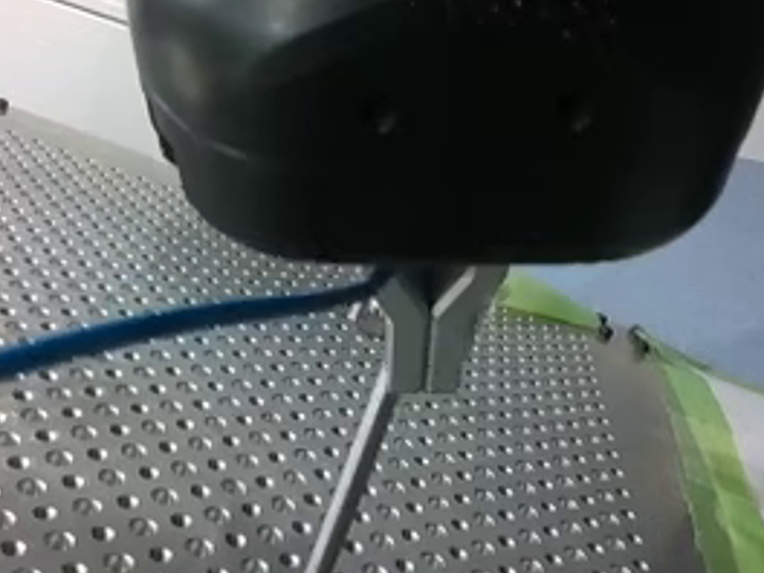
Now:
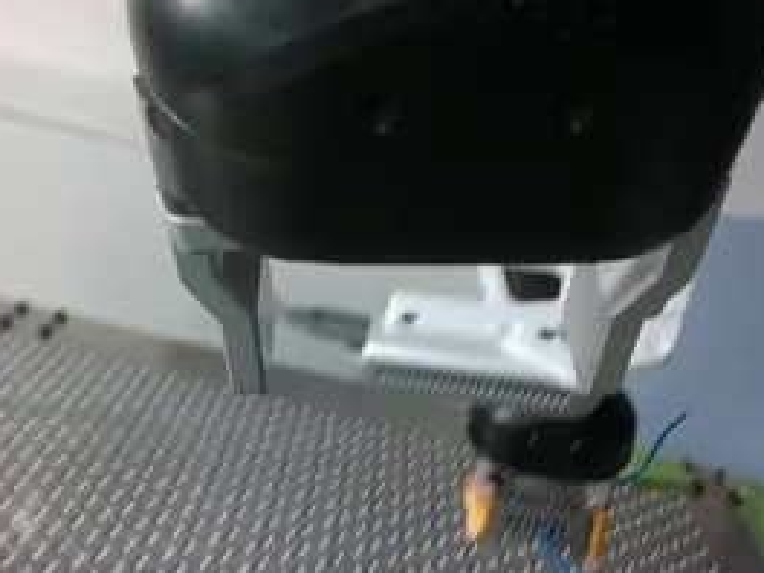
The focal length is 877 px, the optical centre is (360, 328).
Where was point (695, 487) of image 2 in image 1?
[604, 332]
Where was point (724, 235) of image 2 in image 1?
hidden
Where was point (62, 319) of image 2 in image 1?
[3, 105]
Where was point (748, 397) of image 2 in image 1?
[688, 290]
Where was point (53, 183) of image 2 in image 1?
[48, 57]
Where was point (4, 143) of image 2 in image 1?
[5, 12]
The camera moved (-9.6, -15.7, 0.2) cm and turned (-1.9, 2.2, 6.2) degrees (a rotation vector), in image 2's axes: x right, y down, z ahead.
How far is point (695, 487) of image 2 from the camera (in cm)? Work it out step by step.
Same point in image 1: (604, 332)
Lens distortion: small
With the camera's turn undone = (604, 332) rotated by (1.9, -2.2, -6.2) degrees = (566, 279)
Parallax in y = 279 - 487 = -208 px
Pixels from centre = 279 - 328 = -49 px
Depth = (focal length × move down - pixels from centre × move ahead) / parallax = (877 × (-15.7) - (-49) × 0.2) / (-208) = (-13768.9 - (-9.8)) / (-208) = -13759.1 / (-208) = 66.1 cm
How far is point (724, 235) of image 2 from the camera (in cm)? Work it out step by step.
Same point in image 1: hidden, so can't triangulate
Depth ≈ 106.6 cm
